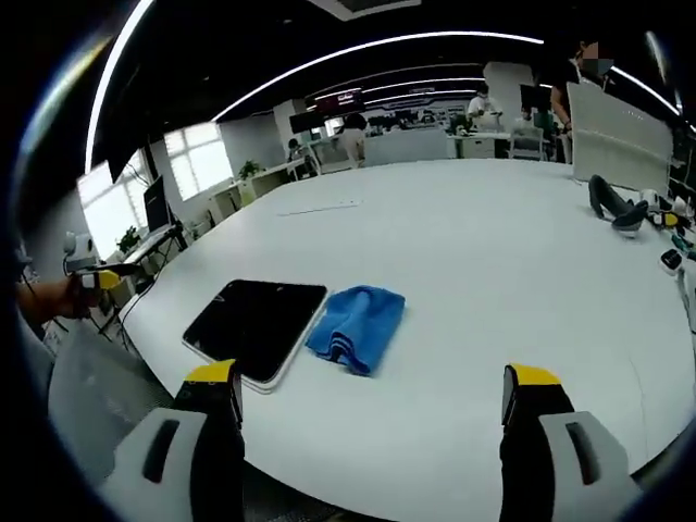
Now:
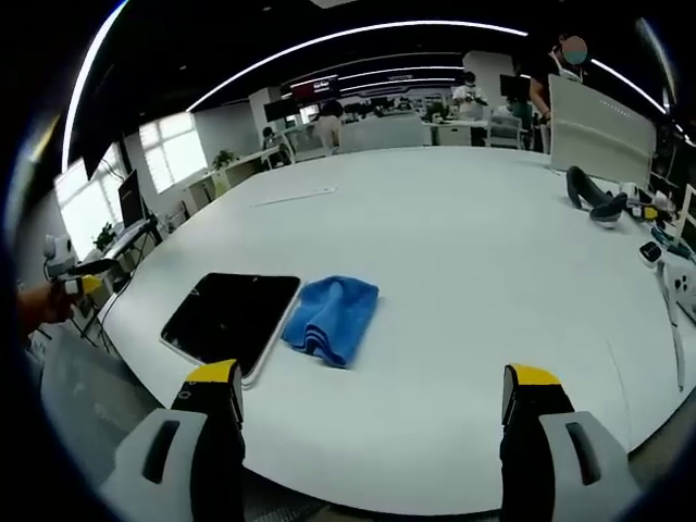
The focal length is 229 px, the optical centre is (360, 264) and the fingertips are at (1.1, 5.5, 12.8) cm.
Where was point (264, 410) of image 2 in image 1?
[283, 415]
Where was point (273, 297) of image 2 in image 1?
[299, 305]
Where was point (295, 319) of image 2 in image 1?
[320, 326]
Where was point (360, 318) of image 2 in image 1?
[386, 327]
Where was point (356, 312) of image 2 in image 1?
[382, 321]
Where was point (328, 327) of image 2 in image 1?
[354, 336]
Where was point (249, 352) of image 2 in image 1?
[272, 358]
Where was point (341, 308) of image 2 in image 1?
[367, 317]
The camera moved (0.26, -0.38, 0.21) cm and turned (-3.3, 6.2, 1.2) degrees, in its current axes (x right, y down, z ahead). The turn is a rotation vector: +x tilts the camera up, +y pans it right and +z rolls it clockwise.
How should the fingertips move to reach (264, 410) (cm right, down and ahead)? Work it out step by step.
In image 1: (283, 415)
Lens distortion: too large to triangulate
Depth by eye ≈ 16.1 cm
Right of the camera ≈ -8.5 cm
Down from the camera ≈ 13.0 cm
Offset = (right, down, depth) - fingertips = (-8.5, 13.0, 16.1) - (1.1, 5.5, 12.8) = (-9.6, 7.5, 3.3) cm
Between the fingers? no
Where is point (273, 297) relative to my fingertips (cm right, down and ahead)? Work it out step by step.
In image 1: (299, 305)
Lens distortion: small
Without the rotation = (299, 305) rotated by (3.3, -6.2, -1.2) degrees = (273, 294)
Parallax in y = 294 - 297 = -3 px, too small to triangulate
Depth by eye ≈ 27.1 cm
Right of the camera ≈ -10.9 cm
Down from the camera ≈ 4.1 cm
Offset = (right, down, depth) - fingertips = (-10.9, 4.1, 27.1) - (1.1, 5.5, 12.8) = (-12.0, -1.4, 14.3) cm
Between the fingers? no
